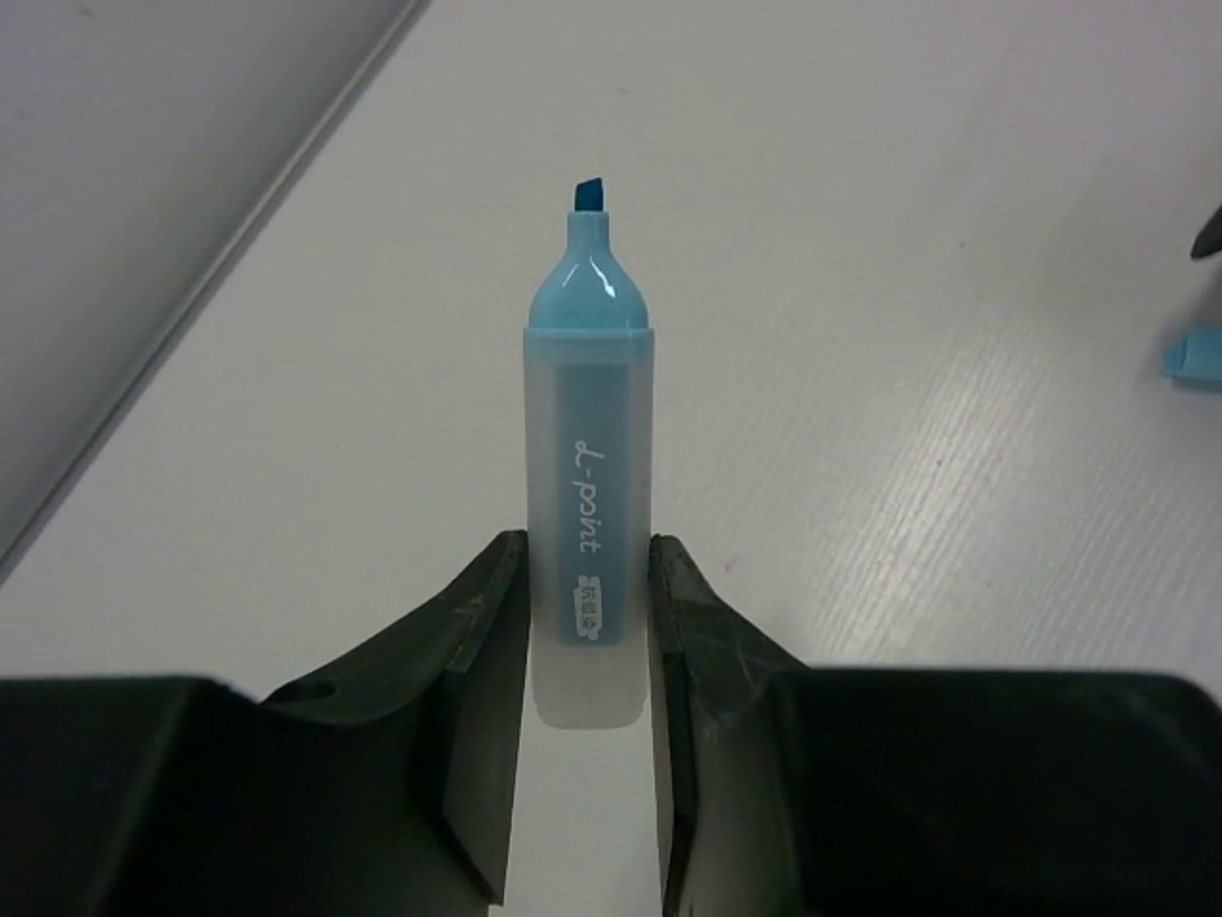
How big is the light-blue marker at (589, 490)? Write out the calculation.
Real span ≈ 10.3 cm
Edge pixels: (589, 182), (589, 725)
Apparent span = 725 - 182 = 543 px
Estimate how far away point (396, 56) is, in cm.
57.8
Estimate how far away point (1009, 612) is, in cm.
31.3
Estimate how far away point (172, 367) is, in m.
0.53
